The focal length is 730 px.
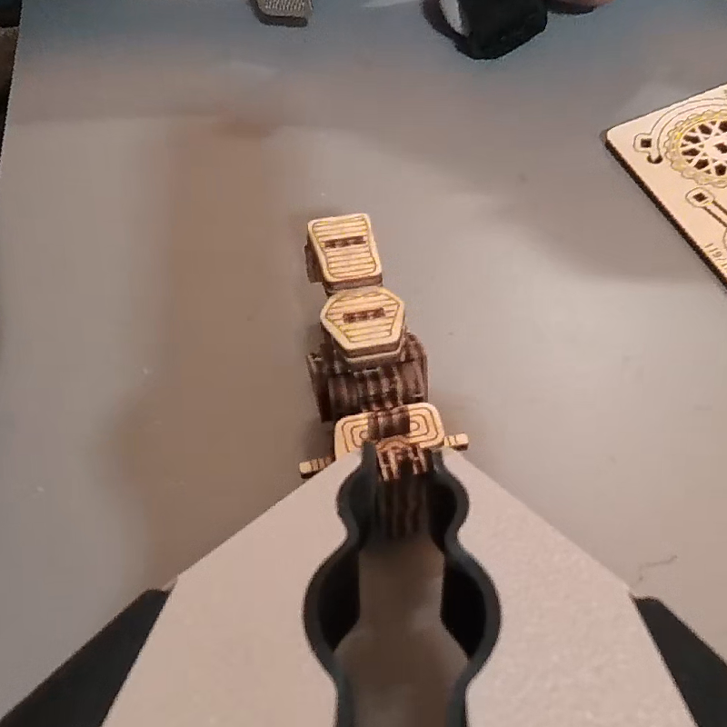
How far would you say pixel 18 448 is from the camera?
0.698 feet

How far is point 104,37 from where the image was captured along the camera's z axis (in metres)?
0.33

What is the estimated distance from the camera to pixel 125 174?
27.8 centimetres

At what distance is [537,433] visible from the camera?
0.618 ft

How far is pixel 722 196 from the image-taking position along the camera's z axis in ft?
0.74

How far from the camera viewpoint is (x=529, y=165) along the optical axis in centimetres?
25.0

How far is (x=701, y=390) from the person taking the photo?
18.9cm
